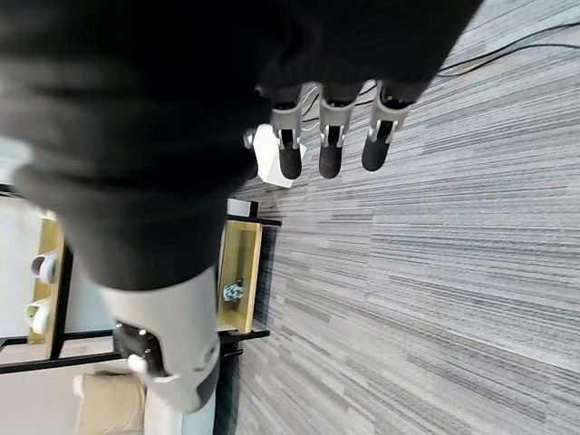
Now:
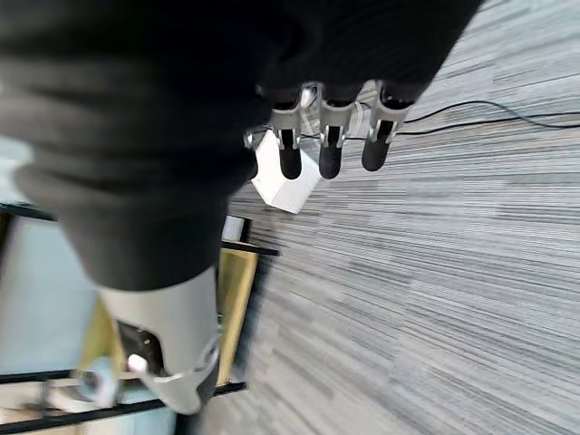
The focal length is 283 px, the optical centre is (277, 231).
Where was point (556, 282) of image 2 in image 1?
[461, 190]
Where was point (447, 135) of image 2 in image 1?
hidden
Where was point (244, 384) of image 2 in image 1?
[267, 332]
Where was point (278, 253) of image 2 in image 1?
[280, 223]
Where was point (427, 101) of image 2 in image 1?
hidden
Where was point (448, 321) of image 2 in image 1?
[397, 239]
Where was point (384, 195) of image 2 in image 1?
[350, 156]
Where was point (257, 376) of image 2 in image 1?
[276, 323]
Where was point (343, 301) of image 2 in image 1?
[329, 247]
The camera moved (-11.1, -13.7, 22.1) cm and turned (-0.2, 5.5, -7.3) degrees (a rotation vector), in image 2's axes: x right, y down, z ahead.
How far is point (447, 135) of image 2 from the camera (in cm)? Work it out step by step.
In image 1: hidden, so can't triangulate
Depth by eye: about 70.1 cm
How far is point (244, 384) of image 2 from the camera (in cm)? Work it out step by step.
In image 1: (267, 332)
Lens distortion: small
With the camera's turn undone = (267, 332) rotated by (0.2, -5.5, 7.3) degrees = (227, 328)
Parallax in y = 328 - 384 = -56 px
Pixels from centre = 328 - 231 = 97 px
Depth = (focal length * move down - pixels from centre * move ahead) / parallax = (283 * (-13.7) - 97 * 22.1) / (-56) = (-3877.1 - 2143.7) / (-56) = -6020.8 / (-56) = 107.5 cm
